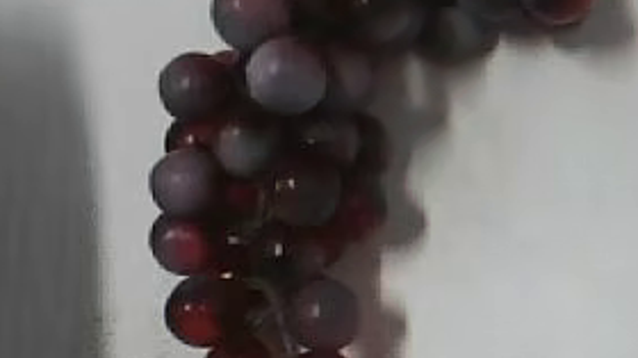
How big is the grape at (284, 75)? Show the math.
True size ~ 1.8 cm
Edge pixels: (258, 49), (314, 106)
Size in pixels = sqrt((314 - 258)**2 + (106 - 49)**2) = 80 px
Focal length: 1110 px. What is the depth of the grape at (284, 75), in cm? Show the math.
Distance = focal length * true size / size in pixels = 1110 * 1.8 / 80 = 25.0 cm
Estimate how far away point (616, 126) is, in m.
0.281
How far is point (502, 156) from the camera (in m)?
0.285
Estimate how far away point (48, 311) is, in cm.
30.2
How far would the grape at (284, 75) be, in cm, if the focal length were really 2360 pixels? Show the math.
Distance = focal length * true size / size in pixels = 2360 * 1.8 / 80 = 53.1 cm
